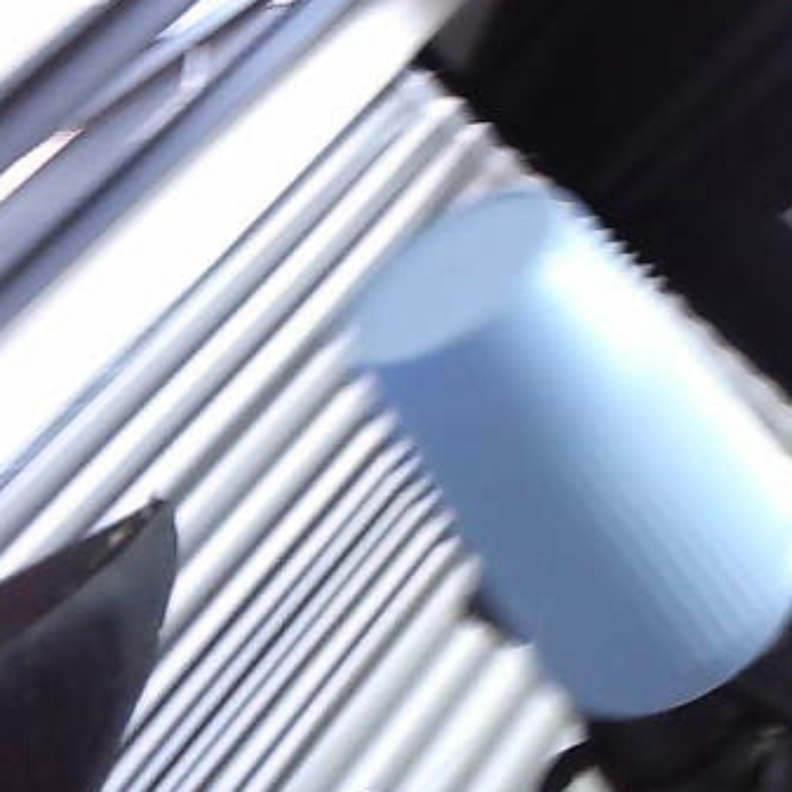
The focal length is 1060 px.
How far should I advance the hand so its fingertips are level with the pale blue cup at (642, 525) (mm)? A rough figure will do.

85

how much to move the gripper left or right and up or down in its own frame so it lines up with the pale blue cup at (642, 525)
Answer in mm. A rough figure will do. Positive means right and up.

23, -52

